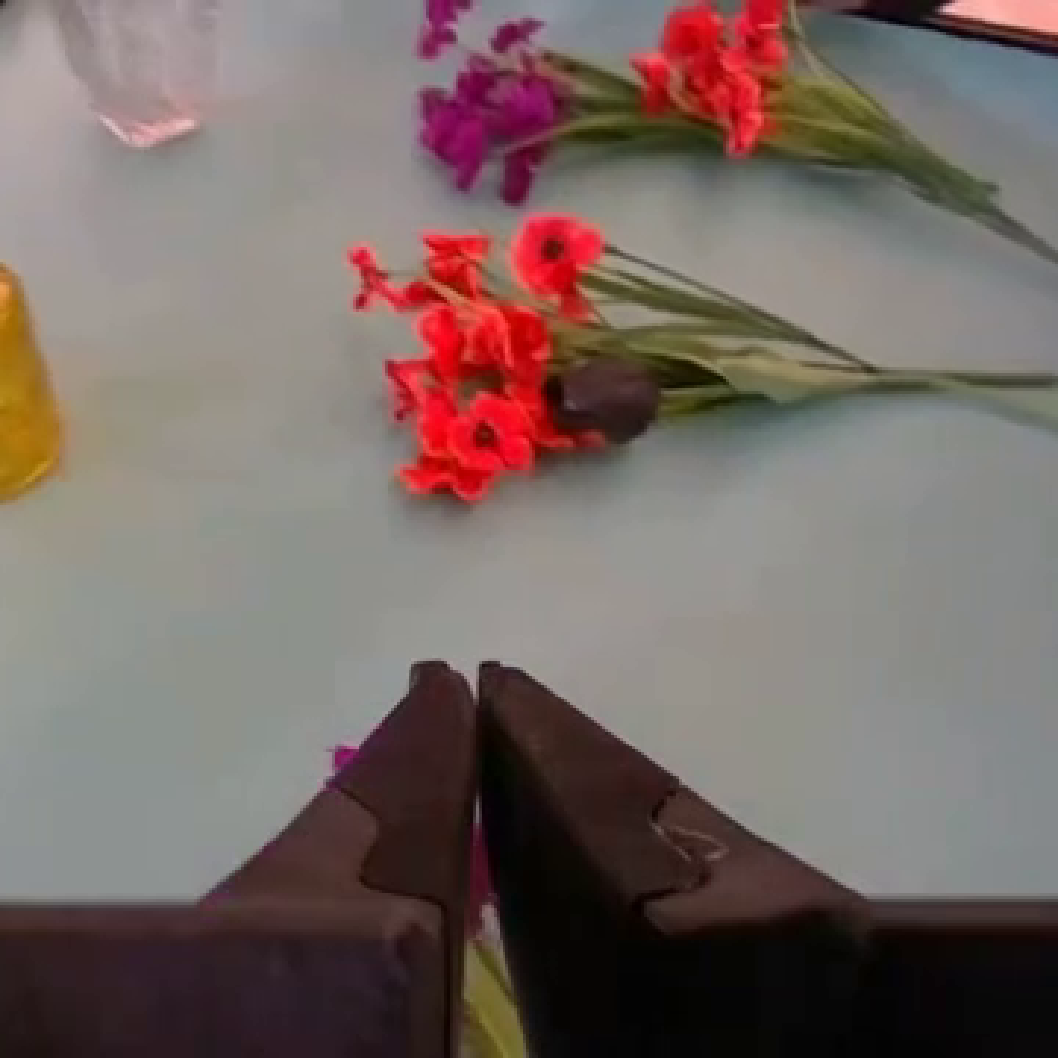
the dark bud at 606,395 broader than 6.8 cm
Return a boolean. False
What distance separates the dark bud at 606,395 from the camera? 37.3 cm
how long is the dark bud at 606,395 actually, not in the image 4.4 cm
